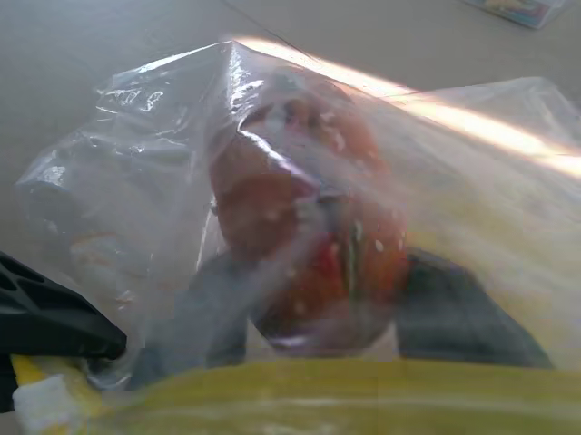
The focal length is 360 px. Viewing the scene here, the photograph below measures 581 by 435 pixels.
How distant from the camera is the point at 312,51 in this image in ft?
0.929

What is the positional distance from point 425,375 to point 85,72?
0.966ft

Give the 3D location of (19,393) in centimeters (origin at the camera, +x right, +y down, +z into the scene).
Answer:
(-6.0, 3.9, 8.0)

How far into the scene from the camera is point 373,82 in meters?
0.261

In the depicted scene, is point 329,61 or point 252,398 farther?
point 329,61

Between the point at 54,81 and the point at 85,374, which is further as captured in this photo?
the point at 54,81

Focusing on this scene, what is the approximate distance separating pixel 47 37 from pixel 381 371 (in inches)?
13.86

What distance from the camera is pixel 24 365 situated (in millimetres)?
84

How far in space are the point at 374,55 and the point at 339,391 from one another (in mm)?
288

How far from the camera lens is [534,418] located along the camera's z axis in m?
0.046

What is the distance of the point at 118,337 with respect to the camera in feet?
0.326

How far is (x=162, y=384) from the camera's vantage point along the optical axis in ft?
0.190

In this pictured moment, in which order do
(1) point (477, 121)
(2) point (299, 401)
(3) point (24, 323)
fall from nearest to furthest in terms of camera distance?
(2) point (299, 401), (3) point (24, 323), (1) point (477, 121)

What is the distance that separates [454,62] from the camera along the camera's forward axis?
10.96 inches

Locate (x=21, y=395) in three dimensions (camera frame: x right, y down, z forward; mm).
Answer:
(-60, 40, 80)

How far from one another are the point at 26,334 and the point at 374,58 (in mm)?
282

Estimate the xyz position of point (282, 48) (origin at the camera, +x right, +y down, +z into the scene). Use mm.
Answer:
(-3, -138, 284)

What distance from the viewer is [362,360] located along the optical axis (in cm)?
5.2

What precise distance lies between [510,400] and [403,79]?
0.259 metres

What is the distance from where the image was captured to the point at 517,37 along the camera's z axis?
302 millimetres

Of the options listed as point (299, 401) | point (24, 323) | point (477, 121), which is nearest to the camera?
point (299, 401)

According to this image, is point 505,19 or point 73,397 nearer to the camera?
point 73,397

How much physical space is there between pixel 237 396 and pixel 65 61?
0.303 m
